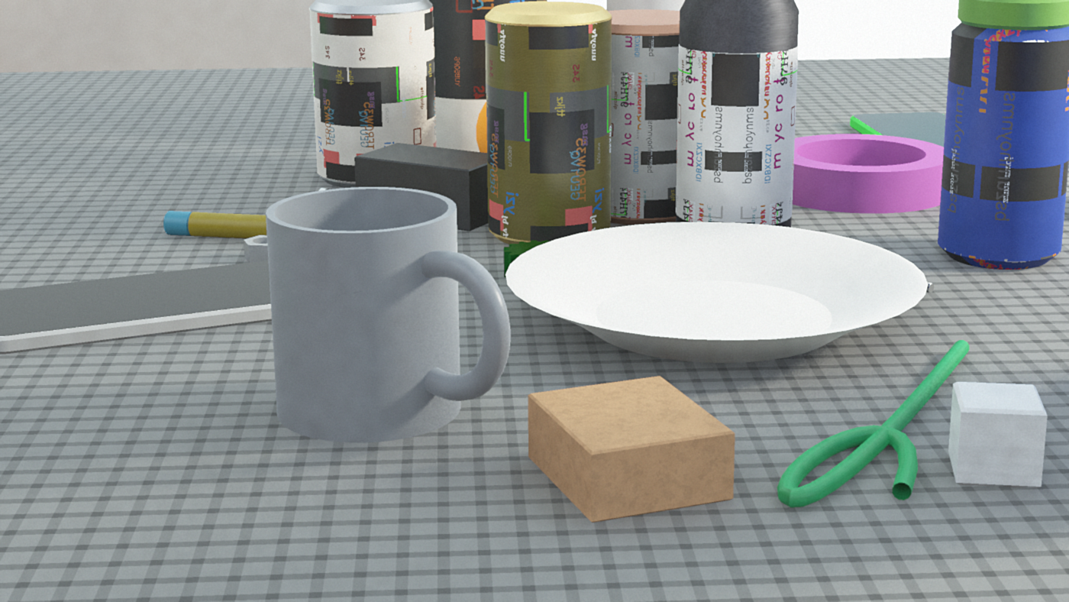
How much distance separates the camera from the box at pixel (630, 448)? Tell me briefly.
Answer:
Looks like 22.0 inches.
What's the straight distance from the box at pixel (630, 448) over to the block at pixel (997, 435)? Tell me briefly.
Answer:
Best guess: 5.1 inches.
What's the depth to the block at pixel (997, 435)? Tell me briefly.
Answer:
22.9 inches.
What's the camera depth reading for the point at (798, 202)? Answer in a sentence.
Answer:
The depth is 38.4 inches.
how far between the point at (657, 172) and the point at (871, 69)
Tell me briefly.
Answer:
approx 22.1 inches
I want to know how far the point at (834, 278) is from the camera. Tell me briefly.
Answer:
31.3 inches.
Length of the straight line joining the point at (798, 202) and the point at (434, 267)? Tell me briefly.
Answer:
About 16.0 inches apart.
